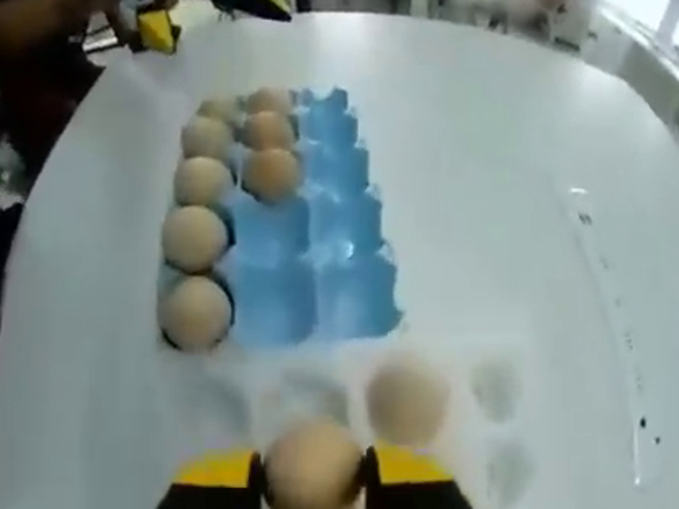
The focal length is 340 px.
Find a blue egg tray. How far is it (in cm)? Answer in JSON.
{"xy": [306, 269], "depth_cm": 19.8}
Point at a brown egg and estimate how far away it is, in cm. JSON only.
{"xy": [270, 172], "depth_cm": 21.1}
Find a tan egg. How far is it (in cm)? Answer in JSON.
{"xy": [314, 462], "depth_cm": 9.9}
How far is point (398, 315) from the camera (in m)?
0.192
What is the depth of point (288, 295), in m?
0.200
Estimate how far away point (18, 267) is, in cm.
24.2
